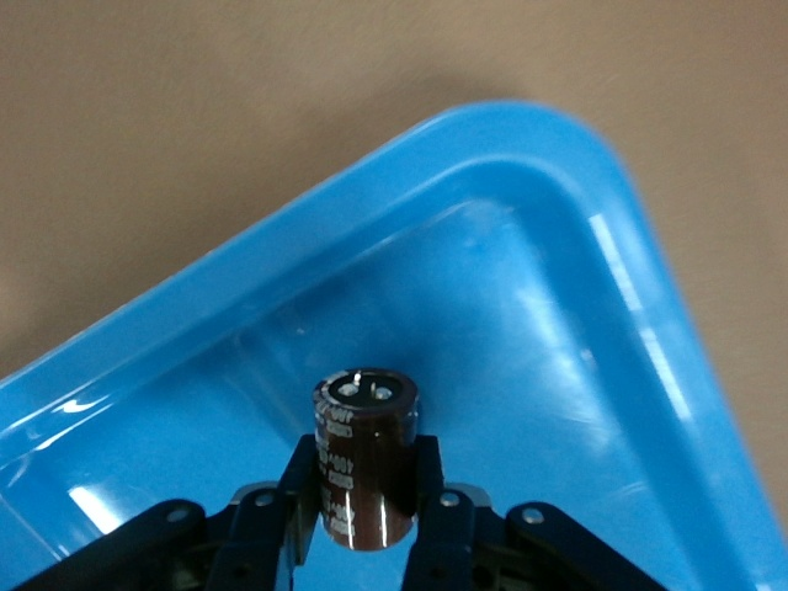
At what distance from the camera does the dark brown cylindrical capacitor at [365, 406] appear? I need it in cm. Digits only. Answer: 12.4
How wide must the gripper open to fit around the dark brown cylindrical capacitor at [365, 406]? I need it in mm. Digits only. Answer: 26
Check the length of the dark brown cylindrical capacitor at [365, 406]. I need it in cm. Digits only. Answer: 5.0
